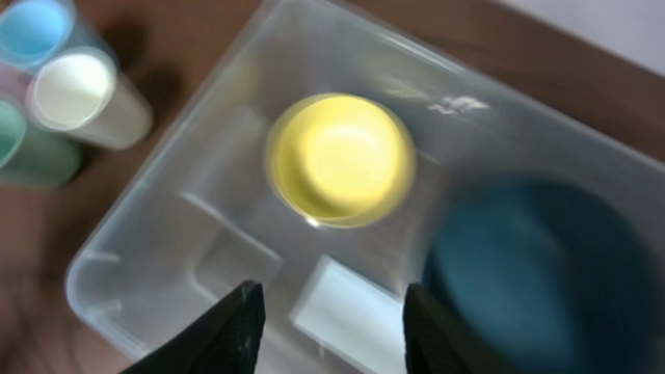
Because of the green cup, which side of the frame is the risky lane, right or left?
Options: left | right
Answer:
left
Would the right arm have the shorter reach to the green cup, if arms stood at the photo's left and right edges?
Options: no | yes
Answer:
no
